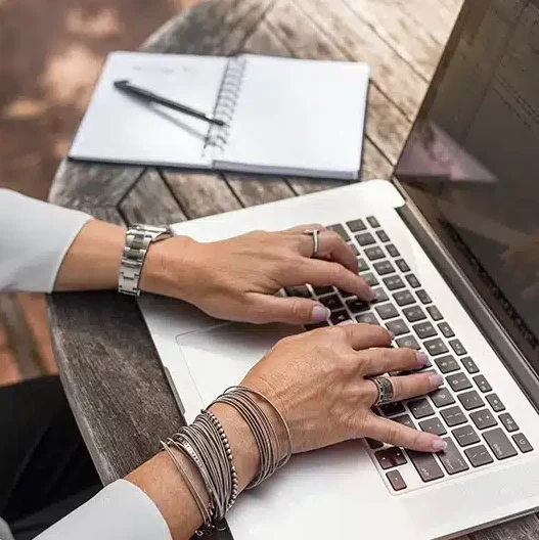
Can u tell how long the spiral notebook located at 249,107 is 0.279 m
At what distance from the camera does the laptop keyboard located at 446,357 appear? 1.053 m
